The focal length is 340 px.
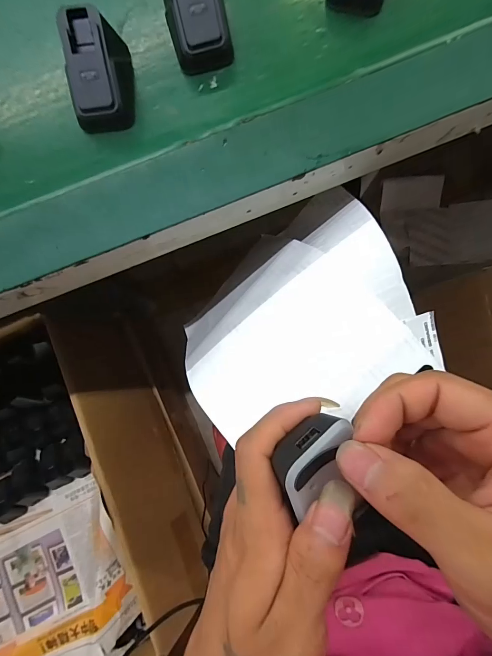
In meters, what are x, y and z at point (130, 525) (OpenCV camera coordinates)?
(-0.210, 0.358, 0.599)

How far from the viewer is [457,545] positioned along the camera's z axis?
0.116 m

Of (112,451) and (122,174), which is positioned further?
(112,451)

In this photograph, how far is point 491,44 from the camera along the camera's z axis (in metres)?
0.258

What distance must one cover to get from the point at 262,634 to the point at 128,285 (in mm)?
856

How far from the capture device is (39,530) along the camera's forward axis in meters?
0.545

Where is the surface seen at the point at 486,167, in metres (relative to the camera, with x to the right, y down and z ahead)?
(0.645, -0.432, 0.928)

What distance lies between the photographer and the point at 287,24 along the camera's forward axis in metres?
0.264

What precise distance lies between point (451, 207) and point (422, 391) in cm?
104.0

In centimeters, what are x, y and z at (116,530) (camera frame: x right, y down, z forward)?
(-20.3, 31.9, 51.9)

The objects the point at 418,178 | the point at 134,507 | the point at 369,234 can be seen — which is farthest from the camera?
the point at 418,178

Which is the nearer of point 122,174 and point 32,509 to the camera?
point 122,174

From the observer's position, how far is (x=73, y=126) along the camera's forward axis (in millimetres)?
264

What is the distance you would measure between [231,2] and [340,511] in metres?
0.360

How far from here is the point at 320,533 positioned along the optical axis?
140 mm

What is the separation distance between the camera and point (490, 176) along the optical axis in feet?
3.053

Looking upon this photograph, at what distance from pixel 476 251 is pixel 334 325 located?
91.5cm

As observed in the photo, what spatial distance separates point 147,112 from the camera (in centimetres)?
26.4

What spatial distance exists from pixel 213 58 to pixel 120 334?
1.791 feet

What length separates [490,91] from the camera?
10.06 inches

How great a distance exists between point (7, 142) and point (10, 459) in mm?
505

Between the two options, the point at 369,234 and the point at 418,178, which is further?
the point at 418,178

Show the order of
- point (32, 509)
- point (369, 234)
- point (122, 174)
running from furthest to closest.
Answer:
point (32, 509)
point (369, 234)
point (122, 174)
